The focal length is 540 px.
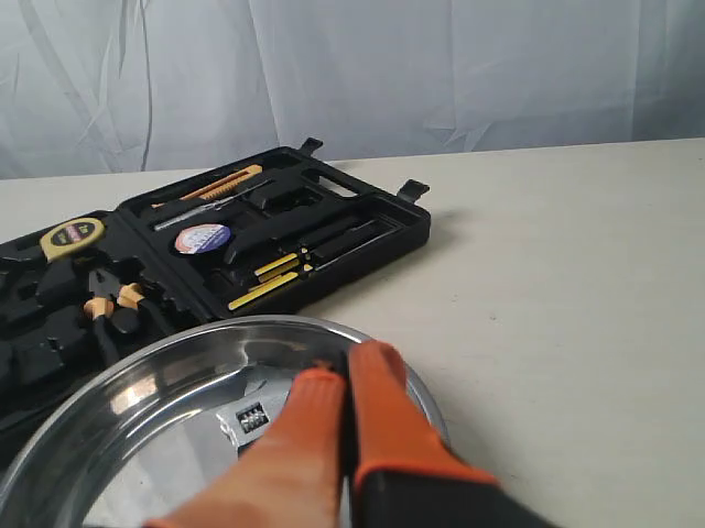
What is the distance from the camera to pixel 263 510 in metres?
0.061

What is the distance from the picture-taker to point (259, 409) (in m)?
0.352

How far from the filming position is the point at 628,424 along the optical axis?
0.321m

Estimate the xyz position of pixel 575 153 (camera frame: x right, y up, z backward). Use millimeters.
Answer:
(263, 103, -641)

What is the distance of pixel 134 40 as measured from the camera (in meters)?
0.743

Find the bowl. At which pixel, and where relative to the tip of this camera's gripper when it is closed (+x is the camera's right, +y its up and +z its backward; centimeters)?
(132, 367), offset (-14.1, -5.1, -23.6)

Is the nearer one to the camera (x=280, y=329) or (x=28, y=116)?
(x=280, y=329)

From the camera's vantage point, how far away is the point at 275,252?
1.584 ft

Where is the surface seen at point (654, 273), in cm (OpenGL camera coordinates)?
(24.3, -2.6, -43.8)

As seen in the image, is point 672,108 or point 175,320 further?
point 672,108

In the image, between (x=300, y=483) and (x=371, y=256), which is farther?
(x=371, y=256)

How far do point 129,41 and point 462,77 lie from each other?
0.451 metres

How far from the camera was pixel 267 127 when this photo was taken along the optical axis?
781mm

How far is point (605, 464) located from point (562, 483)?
0.092ft

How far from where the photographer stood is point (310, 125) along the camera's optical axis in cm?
77.1

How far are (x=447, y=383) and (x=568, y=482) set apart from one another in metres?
0.093

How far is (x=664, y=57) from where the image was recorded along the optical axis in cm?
66.8

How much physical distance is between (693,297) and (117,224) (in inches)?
20.01
